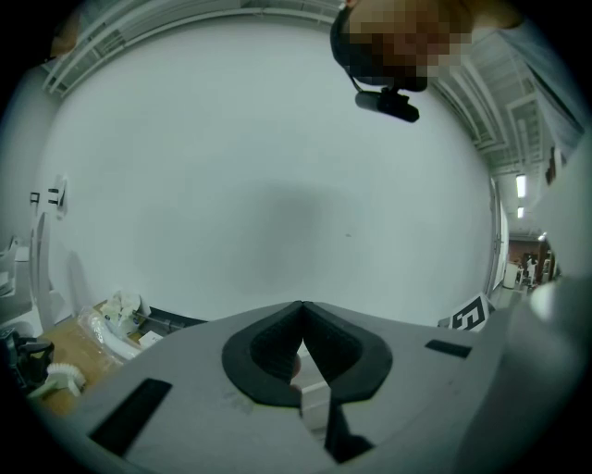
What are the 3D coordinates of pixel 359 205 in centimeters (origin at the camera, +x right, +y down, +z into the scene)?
(20.9, -9.8, 43.7)

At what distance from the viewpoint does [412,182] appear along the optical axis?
0.483 m

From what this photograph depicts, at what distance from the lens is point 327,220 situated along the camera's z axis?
16.51 inches

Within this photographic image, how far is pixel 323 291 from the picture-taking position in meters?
0.421

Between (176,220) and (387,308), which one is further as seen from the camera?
(387,308)

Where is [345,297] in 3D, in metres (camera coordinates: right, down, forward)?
(0.165, 0.210, 0.435)

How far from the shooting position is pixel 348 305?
43.7cm

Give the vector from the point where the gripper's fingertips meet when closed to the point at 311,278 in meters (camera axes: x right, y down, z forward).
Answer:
(0.037, 0.077, 0.304)

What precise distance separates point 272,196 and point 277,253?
0.164 meters

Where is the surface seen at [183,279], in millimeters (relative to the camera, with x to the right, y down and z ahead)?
(-345, 134, 349)

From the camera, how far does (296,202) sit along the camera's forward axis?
0.402 metres

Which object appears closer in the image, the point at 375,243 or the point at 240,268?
the point at 240,268

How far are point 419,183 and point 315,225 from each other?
54.6 centimetres

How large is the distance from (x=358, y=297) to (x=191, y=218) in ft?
1.960

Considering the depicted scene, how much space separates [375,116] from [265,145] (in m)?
0.511

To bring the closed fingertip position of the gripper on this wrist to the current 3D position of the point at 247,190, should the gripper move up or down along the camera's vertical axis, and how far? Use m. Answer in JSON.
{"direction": "up", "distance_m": 0.183}

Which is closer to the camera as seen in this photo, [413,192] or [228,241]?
[228,241]

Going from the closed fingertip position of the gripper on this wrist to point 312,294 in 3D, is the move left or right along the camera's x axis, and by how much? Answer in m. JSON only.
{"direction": "right", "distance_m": 0.041}

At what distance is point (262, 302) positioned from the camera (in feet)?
1.278

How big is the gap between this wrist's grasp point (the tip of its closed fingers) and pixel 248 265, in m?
0.311

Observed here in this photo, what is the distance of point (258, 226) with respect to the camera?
0.386m

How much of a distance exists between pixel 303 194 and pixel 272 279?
26.6 centimetres

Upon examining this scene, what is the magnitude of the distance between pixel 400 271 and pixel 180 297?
0.798 meters

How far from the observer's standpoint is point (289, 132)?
0.394 m

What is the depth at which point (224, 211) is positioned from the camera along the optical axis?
1.210 ft
